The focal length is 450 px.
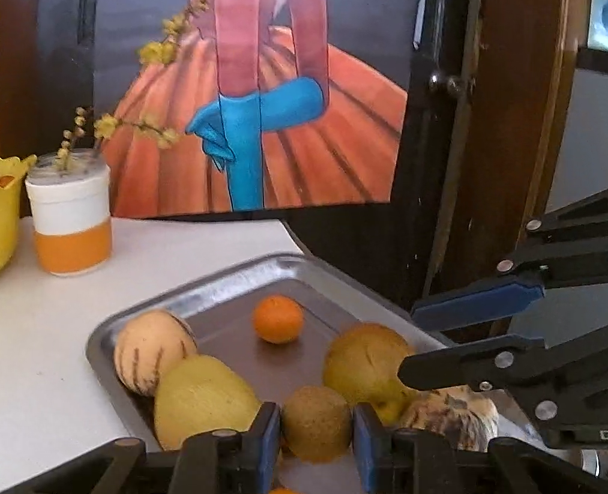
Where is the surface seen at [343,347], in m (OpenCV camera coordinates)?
(0.021, 0.053, 0.233)

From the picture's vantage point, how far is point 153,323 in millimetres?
236

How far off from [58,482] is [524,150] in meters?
0.82

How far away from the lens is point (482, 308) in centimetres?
17.7

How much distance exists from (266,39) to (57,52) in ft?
1.13

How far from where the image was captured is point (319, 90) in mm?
780

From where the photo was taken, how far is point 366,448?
0.364ft

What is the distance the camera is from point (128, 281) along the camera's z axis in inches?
14.81

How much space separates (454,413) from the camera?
0.18 meters

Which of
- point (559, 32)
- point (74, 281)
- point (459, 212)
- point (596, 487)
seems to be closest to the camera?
point (596, 487)

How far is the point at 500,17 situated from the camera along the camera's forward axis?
28.79 inches

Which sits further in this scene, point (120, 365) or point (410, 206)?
point (410, 206)

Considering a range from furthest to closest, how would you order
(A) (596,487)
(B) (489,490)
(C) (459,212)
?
(C) (459,212), (B) (489,490), (A) (596,487)

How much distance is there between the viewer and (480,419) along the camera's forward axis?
0.603ft

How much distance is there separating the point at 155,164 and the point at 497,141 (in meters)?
0.63

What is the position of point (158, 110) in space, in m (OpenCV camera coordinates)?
(-0.237, -0.229, 0.684)

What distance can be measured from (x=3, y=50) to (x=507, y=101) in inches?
32.18

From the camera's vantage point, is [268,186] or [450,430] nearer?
[450,430]

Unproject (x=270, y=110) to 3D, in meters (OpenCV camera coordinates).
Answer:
(-0.059, -0.243, 0.760)

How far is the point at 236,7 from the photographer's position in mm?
660

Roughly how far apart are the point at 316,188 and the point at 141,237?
1.484 feet

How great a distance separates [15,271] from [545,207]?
77.5cm
